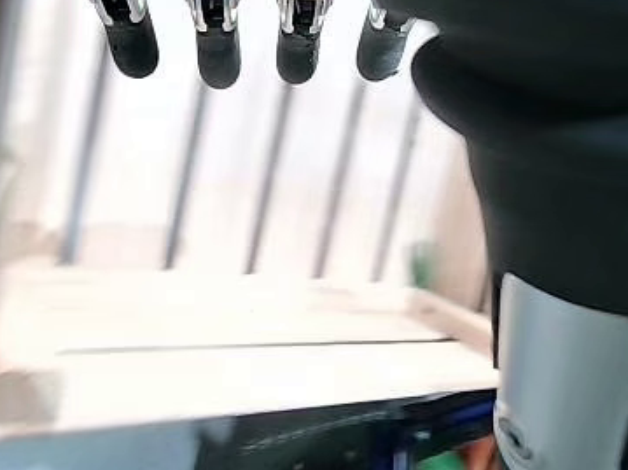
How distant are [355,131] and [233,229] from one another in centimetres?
14.2

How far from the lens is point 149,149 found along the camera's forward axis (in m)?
0.38

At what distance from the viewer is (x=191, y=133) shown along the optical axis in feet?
1.29

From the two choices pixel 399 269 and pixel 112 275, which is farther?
pixel 399 269

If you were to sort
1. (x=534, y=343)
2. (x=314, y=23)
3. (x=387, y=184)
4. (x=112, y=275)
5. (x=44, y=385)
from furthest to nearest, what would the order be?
(x=387, y=184)
(x=112, y=275)
(x=44, y=385)
(x=314, y=23)
(x=534, y=343)

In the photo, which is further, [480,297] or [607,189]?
[480,297]

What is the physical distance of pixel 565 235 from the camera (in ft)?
0.24

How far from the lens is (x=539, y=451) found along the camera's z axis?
0.10 m

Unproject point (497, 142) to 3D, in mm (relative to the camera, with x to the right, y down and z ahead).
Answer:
(22, -11, 68)

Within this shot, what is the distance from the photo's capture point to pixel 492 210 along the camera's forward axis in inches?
3.10

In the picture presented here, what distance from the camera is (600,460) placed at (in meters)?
0.10

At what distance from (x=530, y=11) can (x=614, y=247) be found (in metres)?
0.03

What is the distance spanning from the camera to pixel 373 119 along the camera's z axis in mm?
494

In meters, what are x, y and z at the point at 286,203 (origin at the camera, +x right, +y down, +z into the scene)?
(-0.024, -0.026, 0.463)

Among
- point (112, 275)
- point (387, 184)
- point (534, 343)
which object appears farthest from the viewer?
point (387, 184)

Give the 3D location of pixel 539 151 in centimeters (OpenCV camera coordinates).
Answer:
(2.6, -1.0, 6.5)

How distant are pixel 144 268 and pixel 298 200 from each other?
14.2cm

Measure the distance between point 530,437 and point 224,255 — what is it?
0.36 meters

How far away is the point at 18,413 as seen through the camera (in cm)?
23.6

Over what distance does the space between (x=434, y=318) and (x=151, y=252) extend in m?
0.26

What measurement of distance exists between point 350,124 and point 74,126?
23.5 cm

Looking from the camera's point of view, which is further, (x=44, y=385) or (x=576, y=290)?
(x=44, y=385)

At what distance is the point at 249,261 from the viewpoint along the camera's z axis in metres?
0.46
